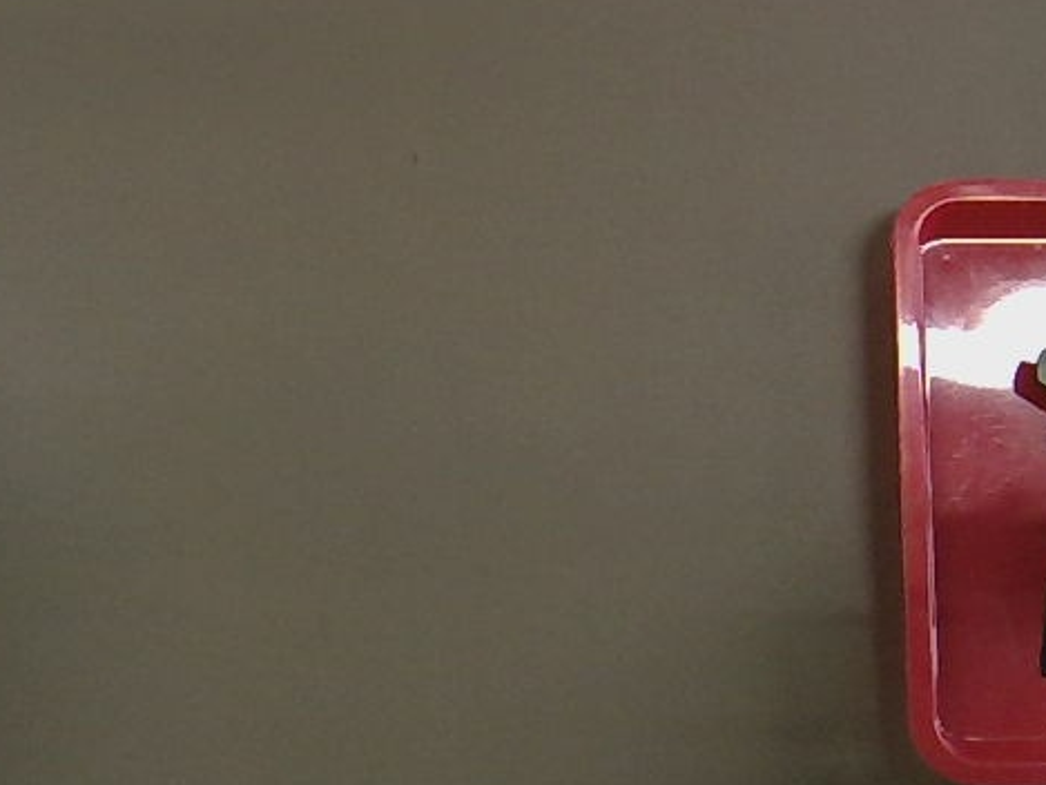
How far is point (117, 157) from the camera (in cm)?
88.2
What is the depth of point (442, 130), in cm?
88.3
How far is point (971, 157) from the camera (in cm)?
87.9
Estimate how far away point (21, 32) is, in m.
0.889
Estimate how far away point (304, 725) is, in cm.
84.2
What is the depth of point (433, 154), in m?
0.882
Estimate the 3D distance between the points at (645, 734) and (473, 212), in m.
0.311
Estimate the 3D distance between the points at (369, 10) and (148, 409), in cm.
26.6
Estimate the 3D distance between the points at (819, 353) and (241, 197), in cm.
34.3
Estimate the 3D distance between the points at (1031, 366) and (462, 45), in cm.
37.3
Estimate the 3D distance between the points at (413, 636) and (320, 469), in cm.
10.7
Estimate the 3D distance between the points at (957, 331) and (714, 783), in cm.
29.2
